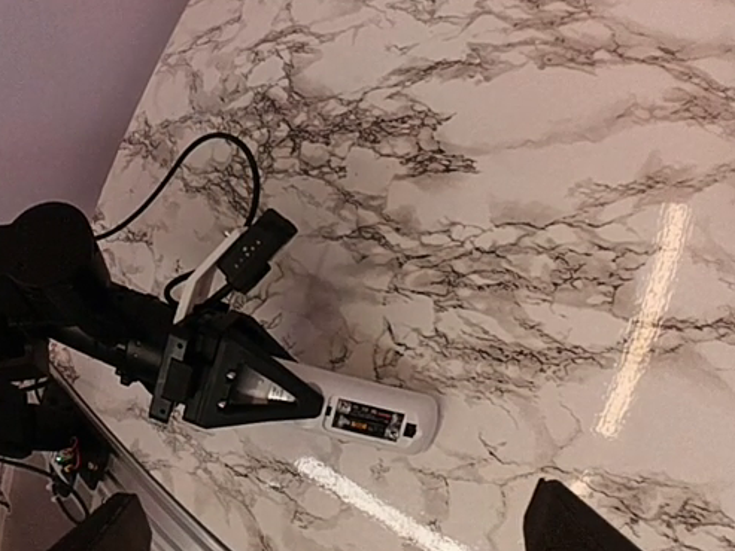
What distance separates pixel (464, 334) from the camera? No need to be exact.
358 millimeters
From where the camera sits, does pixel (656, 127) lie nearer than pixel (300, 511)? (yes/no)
yes
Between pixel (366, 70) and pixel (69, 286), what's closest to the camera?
pixel (69, 286)
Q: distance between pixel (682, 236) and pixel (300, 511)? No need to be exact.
351 millimeters
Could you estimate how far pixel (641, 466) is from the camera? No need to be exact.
275 millimeters
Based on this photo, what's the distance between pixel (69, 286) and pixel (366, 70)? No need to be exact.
335 millimeters
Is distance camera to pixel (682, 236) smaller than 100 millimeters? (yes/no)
no
